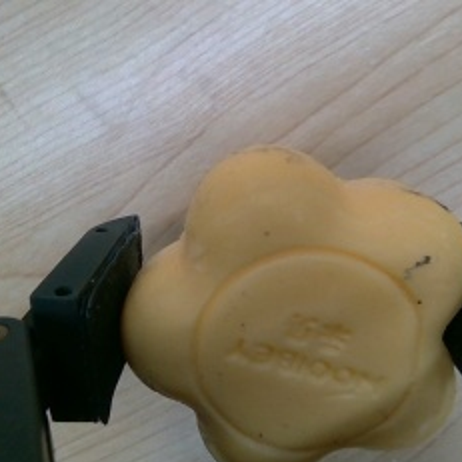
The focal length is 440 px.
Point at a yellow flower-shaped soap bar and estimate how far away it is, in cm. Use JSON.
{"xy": [293, 305], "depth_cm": 6.1}
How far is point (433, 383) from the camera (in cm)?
7.1
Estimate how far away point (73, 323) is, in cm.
6.3
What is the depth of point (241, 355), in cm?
6.3
